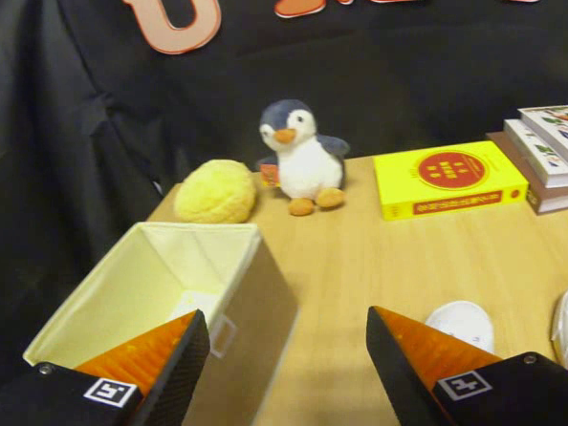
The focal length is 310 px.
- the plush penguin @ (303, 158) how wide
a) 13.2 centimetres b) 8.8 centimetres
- a
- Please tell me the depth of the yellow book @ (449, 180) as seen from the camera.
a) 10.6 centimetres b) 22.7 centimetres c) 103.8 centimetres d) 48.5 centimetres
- d
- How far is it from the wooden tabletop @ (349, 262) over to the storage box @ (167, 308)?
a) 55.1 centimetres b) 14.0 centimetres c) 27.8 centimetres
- c
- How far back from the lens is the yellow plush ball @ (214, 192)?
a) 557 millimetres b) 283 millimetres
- a
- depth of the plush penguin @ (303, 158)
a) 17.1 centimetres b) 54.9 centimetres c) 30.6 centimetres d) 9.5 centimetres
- b
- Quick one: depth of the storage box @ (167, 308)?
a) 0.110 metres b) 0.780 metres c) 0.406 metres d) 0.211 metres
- c
